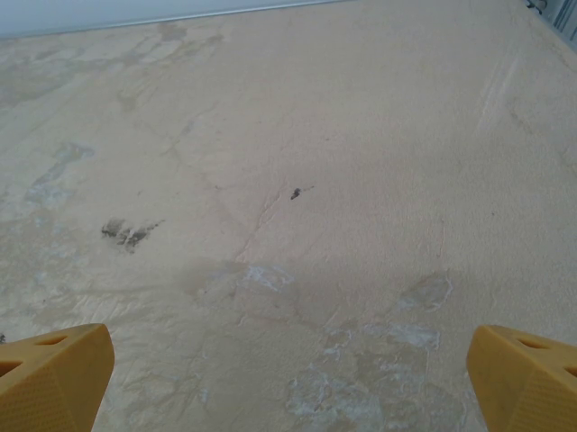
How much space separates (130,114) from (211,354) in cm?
20.0

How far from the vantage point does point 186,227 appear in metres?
0.200

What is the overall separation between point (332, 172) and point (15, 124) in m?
0.252

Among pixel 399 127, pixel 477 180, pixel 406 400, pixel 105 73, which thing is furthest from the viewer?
pixel 105 73

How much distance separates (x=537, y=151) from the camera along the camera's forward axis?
0.212 meters

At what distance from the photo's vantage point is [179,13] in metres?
0.374

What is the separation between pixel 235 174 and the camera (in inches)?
8.72

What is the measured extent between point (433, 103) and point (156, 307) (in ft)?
0.722

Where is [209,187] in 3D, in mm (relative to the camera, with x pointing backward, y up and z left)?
(-217, 16, 47)

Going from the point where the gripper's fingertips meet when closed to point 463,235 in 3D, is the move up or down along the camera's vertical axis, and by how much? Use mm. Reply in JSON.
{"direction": "up", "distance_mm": 23}

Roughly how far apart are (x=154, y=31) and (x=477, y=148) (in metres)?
0.320

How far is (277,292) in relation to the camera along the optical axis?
17.1 centimetres

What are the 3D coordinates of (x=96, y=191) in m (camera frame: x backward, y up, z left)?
(-0.223, 0.014, 0.120)

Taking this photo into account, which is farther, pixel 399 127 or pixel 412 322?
pixel 399 127

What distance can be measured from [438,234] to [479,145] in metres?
0.077

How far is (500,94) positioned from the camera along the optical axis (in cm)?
24.7

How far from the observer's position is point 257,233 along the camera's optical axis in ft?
0.633

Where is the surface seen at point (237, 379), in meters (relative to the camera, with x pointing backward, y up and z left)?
(-0.148, -0.069, 0.020)

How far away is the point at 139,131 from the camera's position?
0.257m

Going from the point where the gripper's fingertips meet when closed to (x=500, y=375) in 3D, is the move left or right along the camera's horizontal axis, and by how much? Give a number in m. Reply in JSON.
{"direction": "right", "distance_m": 0.049}

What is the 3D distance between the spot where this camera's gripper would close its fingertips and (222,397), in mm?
71

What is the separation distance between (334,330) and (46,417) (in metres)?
0.111

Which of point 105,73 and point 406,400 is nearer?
point 406,400

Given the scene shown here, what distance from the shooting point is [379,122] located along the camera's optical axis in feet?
0.787

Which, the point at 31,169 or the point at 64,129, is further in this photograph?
the point at 64,129

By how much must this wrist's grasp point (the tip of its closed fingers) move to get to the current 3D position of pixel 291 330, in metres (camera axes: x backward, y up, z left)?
(-0.065, -0.018, -0.002)

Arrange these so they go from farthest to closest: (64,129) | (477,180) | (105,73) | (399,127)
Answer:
(105,73) > (64,129) > (399,127) > (477,180)
